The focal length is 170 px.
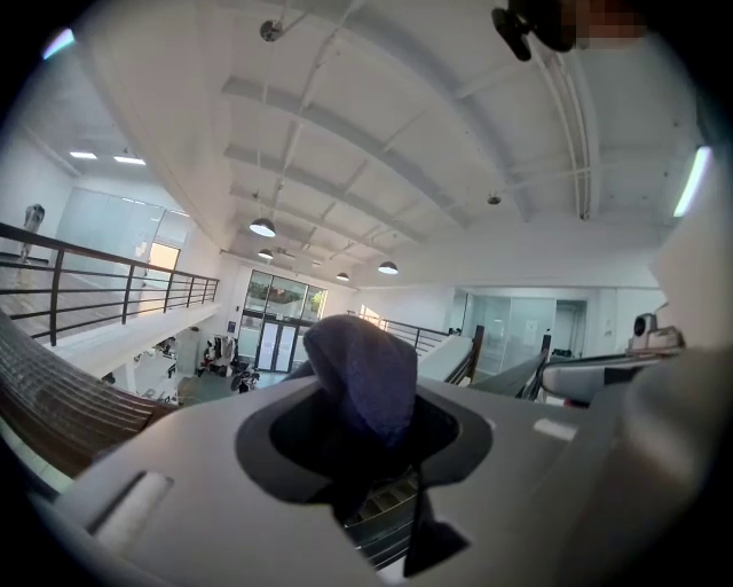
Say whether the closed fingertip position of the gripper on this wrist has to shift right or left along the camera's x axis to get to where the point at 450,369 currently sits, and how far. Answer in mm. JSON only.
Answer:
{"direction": "right", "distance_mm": 1399}

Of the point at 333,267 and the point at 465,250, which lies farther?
the point at 333,267

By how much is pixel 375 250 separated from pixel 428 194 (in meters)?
2.631

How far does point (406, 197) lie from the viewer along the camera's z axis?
303.7cm

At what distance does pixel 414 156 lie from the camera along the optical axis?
207.1 cm

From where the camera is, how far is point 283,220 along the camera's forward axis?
4.467 meters

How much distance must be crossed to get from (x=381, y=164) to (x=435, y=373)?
3.180 meters

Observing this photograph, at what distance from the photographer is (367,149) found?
6.479ft

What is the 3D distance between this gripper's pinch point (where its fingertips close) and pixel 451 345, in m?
2.896

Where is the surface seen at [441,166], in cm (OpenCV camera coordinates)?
(114.5, -192.6, 211.8)

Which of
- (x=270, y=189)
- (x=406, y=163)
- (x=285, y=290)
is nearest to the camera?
(x=406, y=163)

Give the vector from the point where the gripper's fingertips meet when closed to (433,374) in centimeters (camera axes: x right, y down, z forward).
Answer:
(98.2, 112.0, 216.8)

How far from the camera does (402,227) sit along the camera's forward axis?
12.877 ft

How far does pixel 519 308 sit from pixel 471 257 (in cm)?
201.2

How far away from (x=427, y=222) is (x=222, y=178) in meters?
4.563

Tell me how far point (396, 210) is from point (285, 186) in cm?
245.4

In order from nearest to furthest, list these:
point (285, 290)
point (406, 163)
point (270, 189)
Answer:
point (406, 163) → point (270, 189) → point (285, 290)

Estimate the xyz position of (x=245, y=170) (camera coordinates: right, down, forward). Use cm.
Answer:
(-242.3, -250.7, 259.3)

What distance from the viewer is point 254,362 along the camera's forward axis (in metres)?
5.577

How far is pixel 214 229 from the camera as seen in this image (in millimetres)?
3341

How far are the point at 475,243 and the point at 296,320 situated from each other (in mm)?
6449

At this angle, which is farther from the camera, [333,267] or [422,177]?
[333,267]

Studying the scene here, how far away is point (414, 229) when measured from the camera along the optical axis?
4073 millimetres

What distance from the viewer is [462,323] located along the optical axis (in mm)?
4311

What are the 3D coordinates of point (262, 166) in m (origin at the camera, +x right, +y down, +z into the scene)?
(-1.829, -2.270, 2.366)

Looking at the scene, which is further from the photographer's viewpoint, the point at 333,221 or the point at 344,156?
the point at 333,221

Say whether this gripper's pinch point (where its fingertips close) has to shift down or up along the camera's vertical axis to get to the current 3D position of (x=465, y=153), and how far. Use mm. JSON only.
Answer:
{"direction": "up", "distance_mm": 1971}
